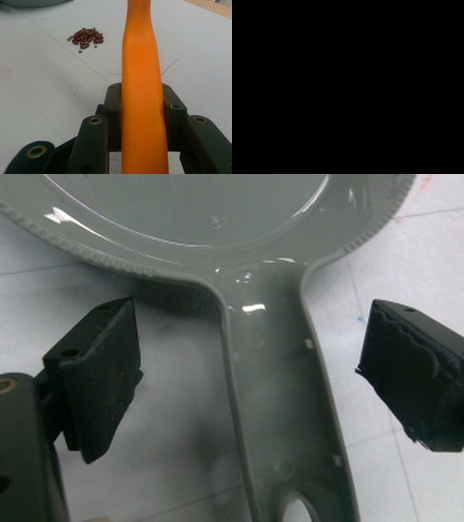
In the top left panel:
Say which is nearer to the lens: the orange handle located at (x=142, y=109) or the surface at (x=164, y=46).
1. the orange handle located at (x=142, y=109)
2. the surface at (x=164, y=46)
1
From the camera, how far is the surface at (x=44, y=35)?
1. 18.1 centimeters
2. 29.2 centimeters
2
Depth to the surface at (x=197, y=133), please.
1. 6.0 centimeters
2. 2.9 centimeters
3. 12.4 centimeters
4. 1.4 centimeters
1
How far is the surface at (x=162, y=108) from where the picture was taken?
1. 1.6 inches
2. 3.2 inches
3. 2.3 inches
2
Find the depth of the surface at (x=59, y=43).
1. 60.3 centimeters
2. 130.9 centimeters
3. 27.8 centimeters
3
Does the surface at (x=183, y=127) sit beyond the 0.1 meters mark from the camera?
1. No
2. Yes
1
